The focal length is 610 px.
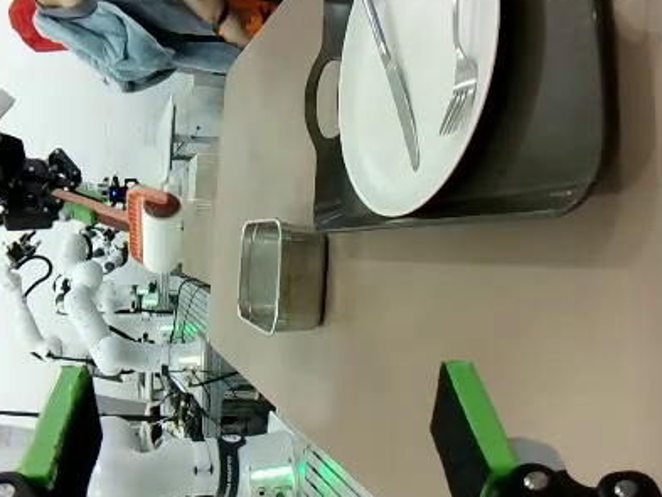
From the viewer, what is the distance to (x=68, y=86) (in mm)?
4159

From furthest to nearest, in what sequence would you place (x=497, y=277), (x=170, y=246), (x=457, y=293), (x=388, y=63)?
(x=170, y=246), (x=388, y=63), (x=457, y=293), (x=497, y=277)

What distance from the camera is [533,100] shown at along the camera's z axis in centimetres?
34.9

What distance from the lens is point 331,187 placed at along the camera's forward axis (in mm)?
615

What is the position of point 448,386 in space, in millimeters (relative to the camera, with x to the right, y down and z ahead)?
(26, 31, 132)

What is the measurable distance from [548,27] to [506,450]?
0.982ft

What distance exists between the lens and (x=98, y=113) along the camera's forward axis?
427.2 centimetres

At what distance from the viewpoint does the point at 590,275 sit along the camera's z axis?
0.31m

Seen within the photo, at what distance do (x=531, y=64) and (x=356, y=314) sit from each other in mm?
305

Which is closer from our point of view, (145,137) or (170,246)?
(170,246)

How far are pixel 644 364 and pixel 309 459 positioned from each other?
2.850ft

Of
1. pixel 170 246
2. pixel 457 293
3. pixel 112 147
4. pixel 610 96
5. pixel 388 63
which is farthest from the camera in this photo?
pixel 112 147

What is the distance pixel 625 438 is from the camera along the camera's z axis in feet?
0.89

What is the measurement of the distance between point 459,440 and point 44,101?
15.214 ft

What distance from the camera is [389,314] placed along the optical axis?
1.701 ft

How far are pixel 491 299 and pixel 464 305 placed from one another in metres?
0.03

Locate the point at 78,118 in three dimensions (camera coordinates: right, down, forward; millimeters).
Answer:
(-1871, -956, 4212)

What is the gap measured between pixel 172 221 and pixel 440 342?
348 millimetres

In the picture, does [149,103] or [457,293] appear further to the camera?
[149,103]

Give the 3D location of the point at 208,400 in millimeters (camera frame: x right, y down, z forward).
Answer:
(-438, 554, 2147)

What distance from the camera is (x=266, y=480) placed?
1.07 meters

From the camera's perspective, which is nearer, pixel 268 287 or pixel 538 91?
pixel 538 91

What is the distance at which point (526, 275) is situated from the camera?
35.6cm
